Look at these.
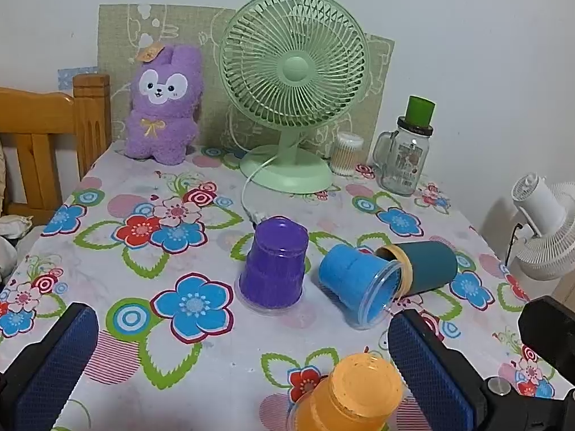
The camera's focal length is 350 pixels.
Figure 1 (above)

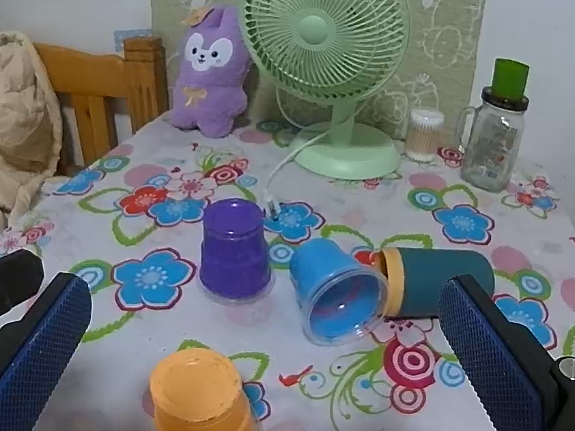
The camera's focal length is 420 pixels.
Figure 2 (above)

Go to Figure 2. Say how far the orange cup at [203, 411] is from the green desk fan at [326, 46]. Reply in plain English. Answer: Around 401 millimeters, point to point.
